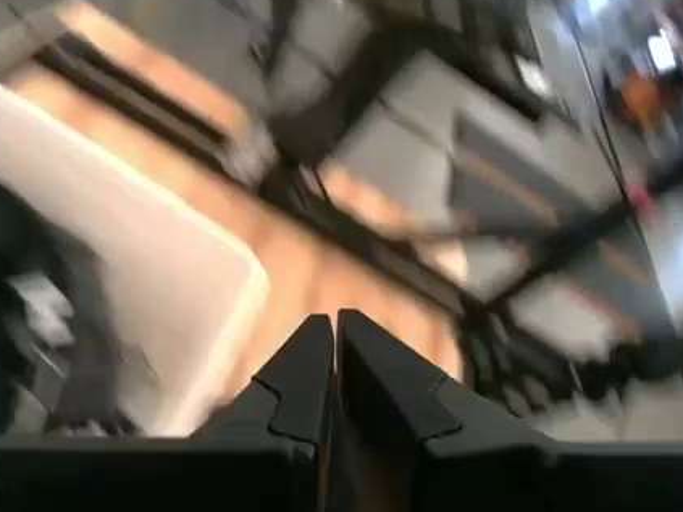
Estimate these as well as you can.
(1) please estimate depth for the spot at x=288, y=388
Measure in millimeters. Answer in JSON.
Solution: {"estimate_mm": 71}
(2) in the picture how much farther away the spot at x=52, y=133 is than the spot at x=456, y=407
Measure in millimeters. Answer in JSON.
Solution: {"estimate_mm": 290}
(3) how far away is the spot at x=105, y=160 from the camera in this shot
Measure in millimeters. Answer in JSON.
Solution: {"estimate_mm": 367}
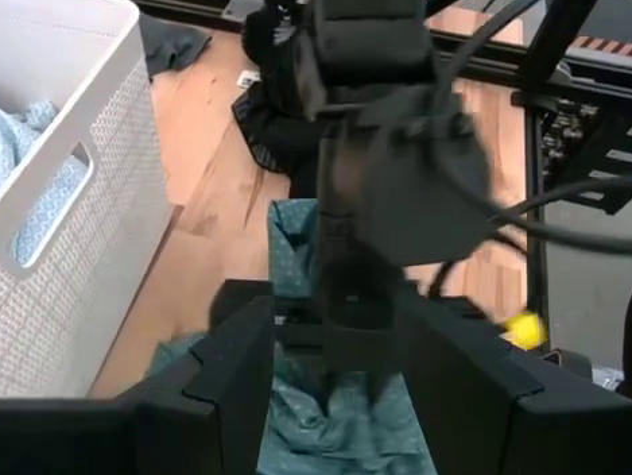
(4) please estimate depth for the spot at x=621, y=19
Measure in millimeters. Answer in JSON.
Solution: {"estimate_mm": 1999}
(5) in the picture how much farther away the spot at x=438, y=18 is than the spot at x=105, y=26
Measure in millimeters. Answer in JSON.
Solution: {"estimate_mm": 363}
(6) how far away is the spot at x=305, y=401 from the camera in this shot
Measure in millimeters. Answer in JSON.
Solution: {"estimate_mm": 297}
